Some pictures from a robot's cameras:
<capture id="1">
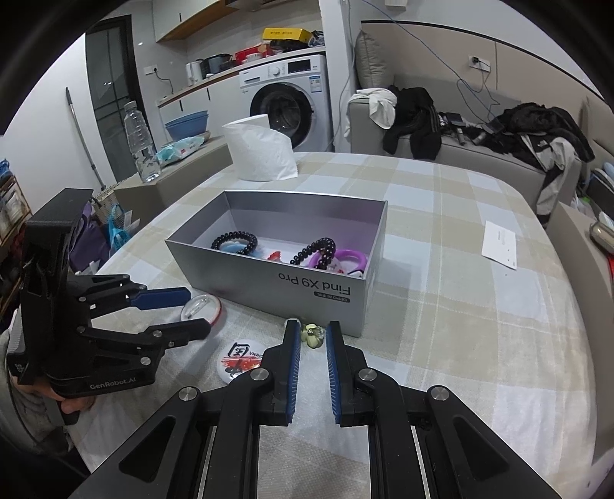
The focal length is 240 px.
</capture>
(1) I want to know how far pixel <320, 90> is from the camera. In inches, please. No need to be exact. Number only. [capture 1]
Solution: 43
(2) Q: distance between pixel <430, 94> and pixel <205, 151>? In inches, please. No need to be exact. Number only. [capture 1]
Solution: 57
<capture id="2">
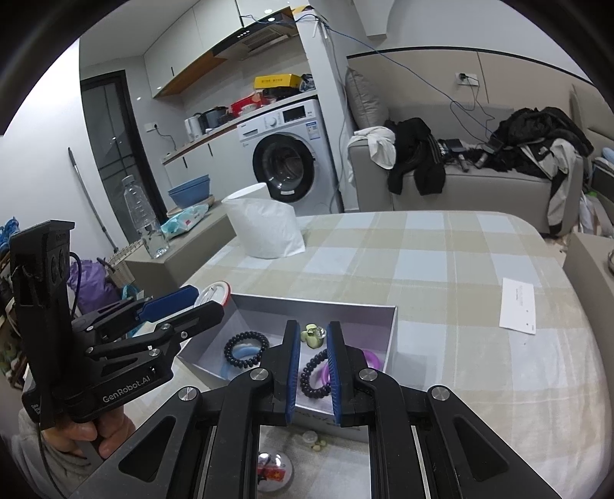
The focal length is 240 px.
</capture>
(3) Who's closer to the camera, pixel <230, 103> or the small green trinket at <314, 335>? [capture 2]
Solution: small green trinket at <314, 335>
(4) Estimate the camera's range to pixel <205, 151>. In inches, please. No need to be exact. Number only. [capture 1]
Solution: 22
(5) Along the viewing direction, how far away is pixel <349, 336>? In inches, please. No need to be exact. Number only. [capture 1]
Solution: 7
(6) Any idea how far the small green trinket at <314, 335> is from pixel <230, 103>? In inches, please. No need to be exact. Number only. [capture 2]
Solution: 96
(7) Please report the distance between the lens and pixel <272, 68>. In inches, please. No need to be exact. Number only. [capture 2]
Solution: 58
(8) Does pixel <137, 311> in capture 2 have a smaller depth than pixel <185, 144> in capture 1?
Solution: Yes.
